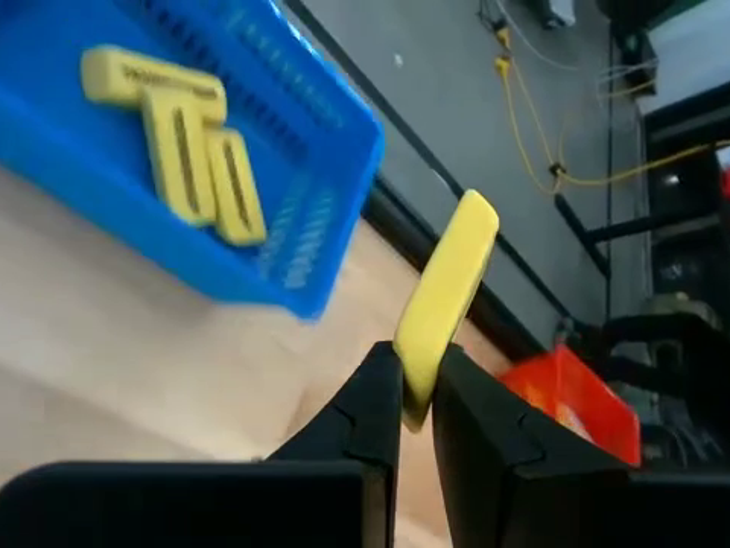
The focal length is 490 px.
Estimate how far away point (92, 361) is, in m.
0.180
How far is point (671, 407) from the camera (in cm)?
257.8
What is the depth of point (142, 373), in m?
0.192
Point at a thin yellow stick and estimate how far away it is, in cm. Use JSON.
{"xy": [447, 297], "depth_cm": 10.9}
